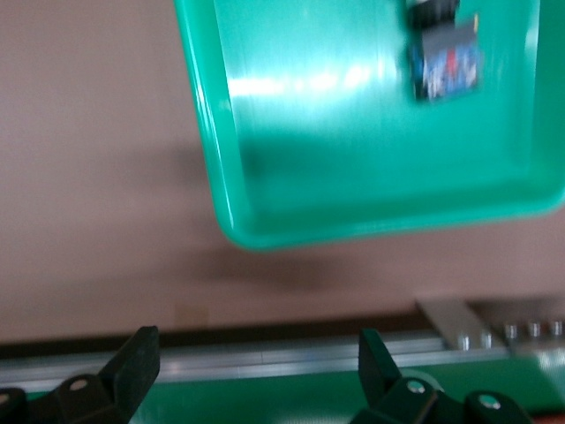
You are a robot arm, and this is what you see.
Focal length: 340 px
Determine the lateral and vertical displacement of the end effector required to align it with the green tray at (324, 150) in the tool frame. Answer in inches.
1.6 inches right; 3.7 inches up
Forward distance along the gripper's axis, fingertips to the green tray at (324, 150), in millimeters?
100 millimeters
